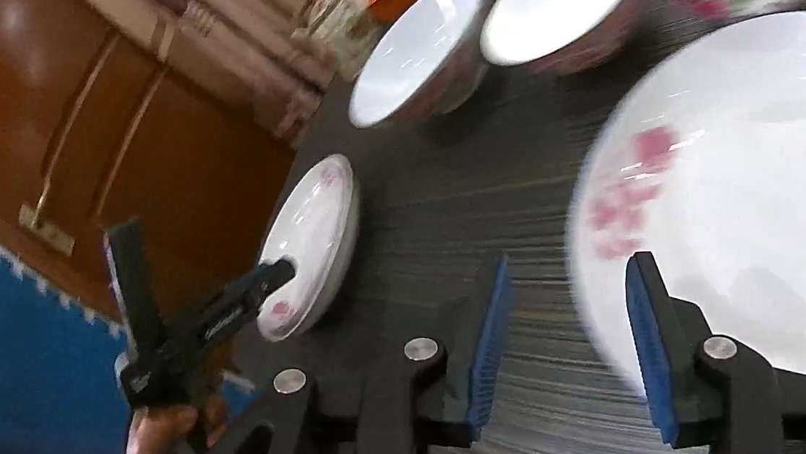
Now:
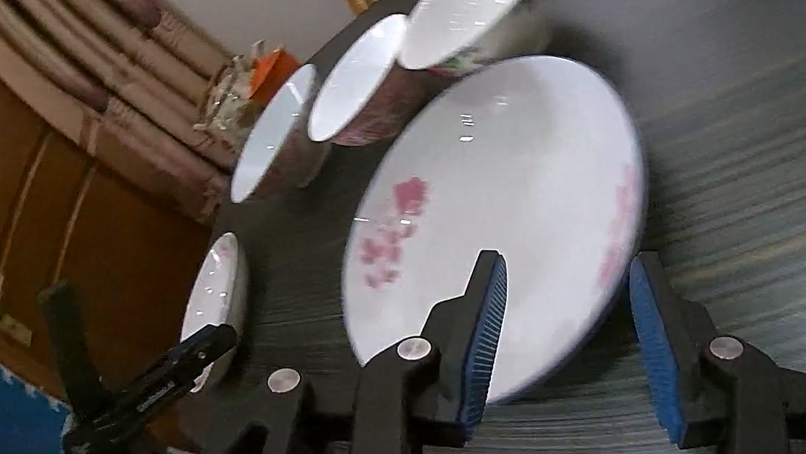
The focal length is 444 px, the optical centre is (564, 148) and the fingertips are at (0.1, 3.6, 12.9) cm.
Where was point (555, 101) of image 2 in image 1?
out of view
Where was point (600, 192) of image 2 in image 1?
out of view
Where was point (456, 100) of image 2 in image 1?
[732, 45]
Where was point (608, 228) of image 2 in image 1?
out of view
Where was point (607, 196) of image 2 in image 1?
out of view
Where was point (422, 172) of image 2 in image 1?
[676, 124]
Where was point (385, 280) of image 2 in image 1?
[621, 251]
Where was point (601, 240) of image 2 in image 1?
out of view
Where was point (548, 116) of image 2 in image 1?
out of view
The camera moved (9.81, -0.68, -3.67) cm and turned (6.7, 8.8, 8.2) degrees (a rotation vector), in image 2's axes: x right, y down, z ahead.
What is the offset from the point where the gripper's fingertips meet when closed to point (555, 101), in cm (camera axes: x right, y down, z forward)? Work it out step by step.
In image 1: out of view, so can't triangulate
Estimated depth ≈ 20.0 cm
Right of the camera = (x - centre x) × depth / focal length = (555 - 564) × 20.0 / 444 = -0.4 cm
Down from the camera = (y - centre y) × depth / focal length = (101 - 148) × 20.0 / 444 = -2.1 cm
From the fingertips = (right, down, depth) - fingertips = (-0.4, -2.1, 20.0) - (0.1, 3.6, 12.9) = (-0.5, -5.7, 7.1) cm
Is that point where the fingertips would close? no
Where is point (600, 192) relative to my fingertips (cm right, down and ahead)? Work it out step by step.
In image 1: out of view, so can't triangulate
Estimated depth ≈ 16.7 cm
Right of the camera = (x - centre x) × depth / focal length = (600 - 564) × 16.7 / 444 = 1.4 cm
Down from the camera = (y - centre y) × depth / focal length = (192 - 148) × 16.7 / 444 = 1.7 cm
From the fingertips = (right, down, depth) - fingertips = (1.4, 1.7, 16.7) - (0.1, 3.6, 12.9) = (1.3, -1.9, 3.8) cm
Is that point where the fingertips would close? no
